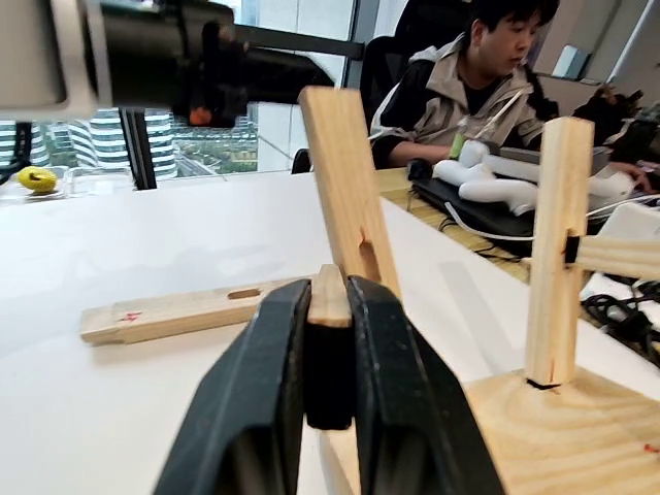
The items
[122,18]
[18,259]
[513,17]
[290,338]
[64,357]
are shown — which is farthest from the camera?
[513,17]

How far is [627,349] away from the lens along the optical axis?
0.344m

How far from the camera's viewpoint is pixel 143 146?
127.7 centimetres

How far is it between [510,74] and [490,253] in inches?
32.21

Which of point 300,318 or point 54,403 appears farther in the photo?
point 54,403

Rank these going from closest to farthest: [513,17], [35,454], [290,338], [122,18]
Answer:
[290,338] < [122,18] < [35,454] < [513,17]

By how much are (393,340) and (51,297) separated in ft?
1.179

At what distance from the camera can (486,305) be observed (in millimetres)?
372

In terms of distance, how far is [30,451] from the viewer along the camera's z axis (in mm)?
191

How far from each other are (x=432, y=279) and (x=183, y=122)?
0.324m

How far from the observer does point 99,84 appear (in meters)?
0.149

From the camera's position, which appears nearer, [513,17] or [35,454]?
[35,454]

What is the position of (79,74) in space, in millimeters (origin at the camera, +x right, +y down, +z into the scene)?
(-114, -88, 142)

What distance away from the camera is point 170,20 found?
15.4cm

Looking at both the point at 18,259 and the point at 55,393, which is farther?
the point at 18,259

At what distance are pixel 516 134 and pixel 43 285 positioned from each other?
132.6 centimetres

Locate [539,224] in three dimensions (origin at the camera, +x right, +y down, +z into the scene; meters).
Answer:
(0.150, -0.030, 0.224)

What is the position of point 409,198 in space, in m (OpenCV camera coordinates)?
(0.162, -0.138, 0.629)

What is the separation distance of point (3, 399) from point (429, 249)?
18.37 inches

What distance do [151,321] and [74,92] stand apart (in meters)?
0.176

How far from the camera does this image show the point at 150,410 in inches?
8.78

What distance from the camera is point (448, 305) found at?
1.190 feet

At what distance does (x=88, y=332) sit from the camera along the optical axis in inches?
9.72
